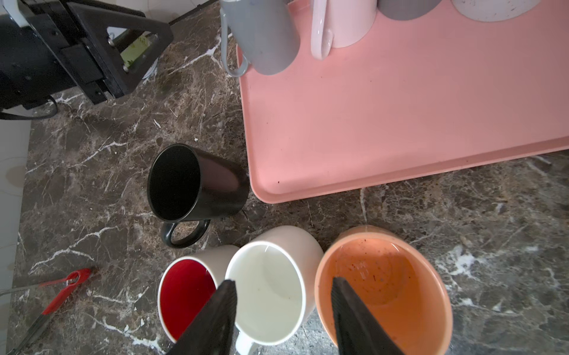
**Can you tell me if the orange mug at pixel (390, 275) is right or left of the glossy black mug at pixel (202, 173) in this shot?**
right

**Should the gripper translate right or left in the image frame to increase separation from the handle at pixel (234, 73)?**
right

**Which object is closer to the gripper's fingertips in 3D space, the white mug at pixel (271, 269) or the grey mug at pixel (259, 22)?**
white mug

